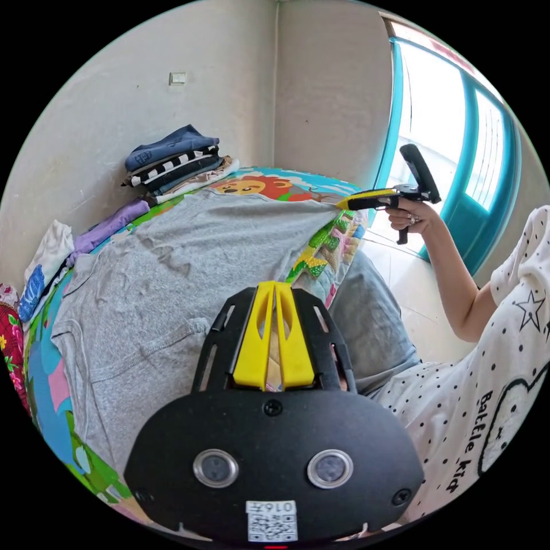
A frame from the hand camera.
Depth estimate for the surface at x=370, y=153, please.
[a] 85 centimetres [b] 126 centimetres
[b] 126 centimetres
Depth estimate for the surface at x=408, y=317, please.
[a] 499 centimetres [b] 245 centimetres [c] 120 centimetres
[c] 120 centimetres
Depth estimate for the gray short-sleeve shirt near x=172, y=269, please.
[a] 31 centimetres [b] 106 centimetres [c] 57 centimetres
[a] 31 centimetres
